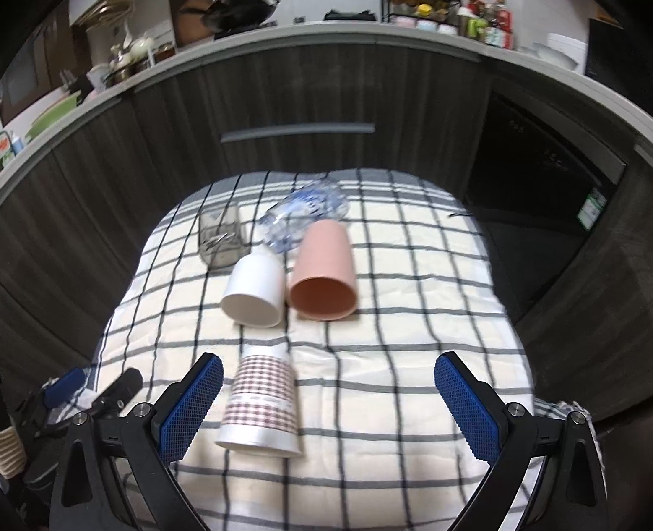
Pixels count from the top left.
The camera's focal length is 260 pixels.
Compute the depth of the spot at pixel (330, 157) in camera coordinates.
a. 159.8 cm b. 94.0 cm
b
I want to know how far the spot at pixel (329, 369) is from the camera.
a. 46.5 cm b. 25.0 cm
b
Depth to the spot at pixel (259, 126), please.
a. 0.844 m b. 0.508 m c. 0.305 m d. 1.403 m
a
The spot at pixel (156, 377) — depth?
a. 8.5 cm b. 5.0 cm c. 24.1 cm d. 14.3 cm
c
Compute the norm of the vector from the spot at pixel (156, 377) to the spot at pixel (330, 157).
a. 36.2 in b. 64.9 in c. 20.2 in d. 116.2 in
a
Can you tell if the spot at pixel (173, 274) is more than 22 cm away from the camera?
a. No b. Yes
b
